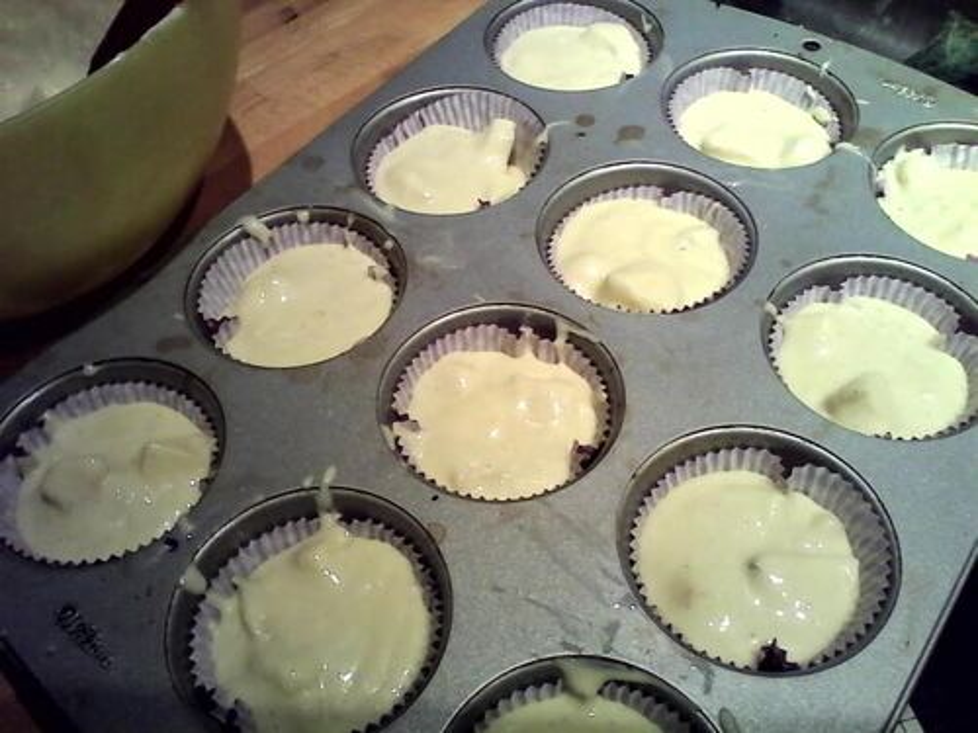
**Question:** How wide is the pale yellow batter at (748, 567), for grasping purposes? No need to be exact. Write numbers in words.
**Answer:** Two inches

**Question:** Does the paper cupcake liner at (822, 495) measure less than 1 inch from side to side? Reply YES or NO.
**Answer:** NO

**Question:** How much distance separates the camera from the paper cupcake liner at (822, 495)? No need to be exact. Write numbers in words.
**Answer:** Seventeen inches

